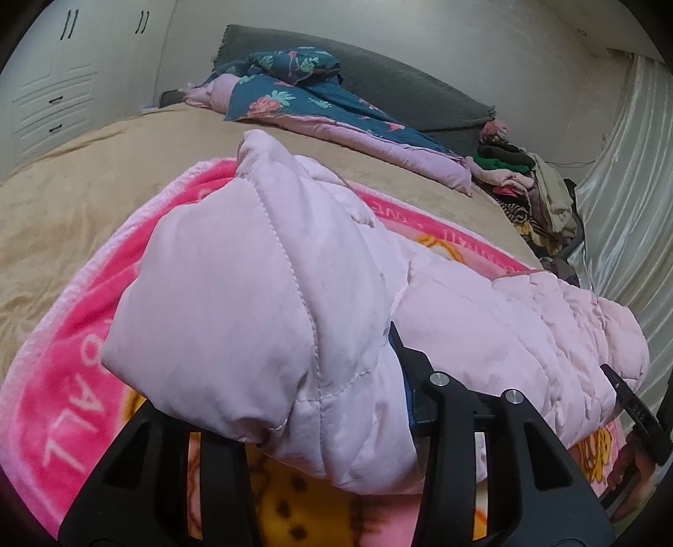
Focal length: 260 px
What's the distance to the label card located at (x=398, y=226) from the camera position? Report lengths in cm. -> This photo doesn't show any label card.
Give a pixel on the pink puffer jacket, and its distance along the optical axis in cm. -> (x=261, y=303), 6.0 cm
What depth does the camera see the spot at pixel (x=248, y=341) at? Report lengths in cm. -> 5.7 cm
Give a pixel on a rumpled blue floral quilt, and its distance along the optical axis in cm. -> (x=303, y=93), 103.9 cm
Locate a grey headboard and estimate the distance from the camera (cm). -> (x=400, y=88), 151.7 cm
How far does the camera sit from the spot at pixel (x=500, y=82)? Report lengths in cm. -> 144.2 cm
